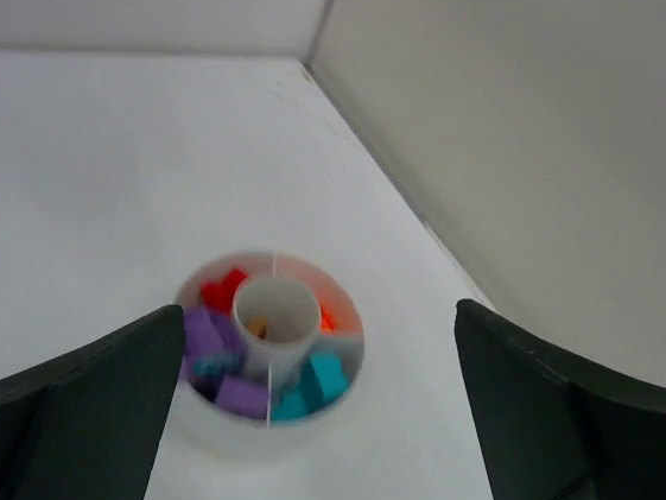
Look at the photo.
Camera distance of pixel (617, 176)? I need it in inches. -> roughly 16.9 inches
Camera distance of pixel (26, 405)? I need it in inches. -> roughly 2.9 inches
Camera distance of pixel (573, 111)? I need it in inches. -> roughly 17.9 inches
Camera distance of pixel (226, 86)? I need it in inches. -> roughly 27.5 inches
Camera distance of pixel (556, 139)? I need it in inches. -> roughly 18.7 inches
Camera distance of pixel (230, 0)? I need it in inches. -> roughly 27.6 inches
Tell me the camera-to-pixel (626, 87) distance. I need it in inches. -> roughly 16.2 inches
